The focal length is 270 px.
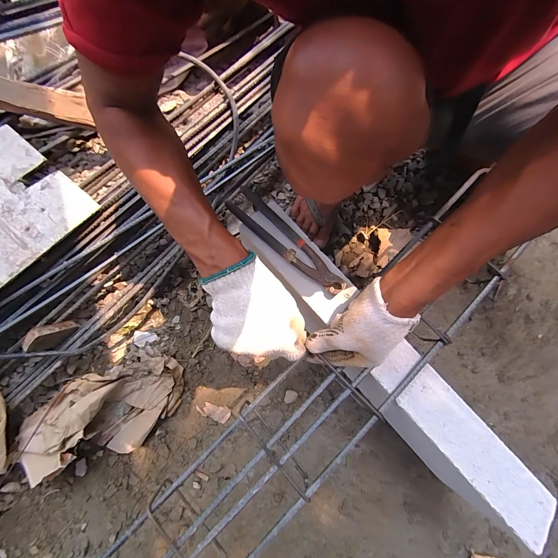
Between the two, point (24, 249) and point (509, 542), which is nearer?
point (24, 249)

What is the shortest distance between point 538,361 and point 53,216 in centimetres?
98.1

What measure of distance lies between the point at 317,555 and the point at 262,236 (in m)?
0.600

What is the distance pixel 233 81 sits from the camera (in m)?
0.518

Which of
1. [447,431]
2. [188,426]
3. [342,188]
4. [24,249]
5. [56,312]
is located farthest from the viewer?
[188,426]

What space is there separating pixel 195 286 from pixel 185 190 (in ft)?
1.050

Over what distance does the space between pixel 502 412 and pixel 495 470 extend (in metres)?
0.263

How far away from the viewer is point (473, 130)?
0.427 meters

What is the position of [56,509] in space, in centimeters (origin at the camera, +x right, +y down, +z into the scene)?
(-42.1, 43.6, 50.0)

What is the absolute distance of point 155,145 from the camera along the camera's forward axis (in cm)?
29.5

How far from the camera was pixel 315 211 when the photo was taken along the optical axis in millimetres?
583

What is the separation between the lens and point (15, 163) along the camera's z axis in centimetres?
43.4

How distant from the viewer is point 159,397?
0.537 m

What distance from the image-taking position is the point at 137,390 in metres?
0.540

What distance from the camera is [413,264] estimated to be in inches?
11.23

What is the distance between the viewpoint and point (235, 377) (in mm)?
572

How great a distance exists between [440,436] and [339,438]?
24.5 cm

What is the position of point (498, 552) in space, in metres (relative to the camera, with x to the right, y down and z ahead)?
(0.416, 0.518, 0.503)

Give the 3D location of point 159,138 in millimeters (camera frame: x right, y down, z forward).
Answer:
(-135, -158, 300)

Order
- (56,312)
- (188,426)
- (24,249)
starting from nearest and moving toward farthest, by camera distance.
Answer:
(24,249)
(56,312)
(188,426)

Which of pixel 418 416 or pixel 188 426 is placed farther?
pixel 188 426

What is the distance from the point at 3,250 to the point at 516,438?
1011mm

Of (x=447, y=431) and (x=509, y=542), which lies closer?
(x=447, y=431)
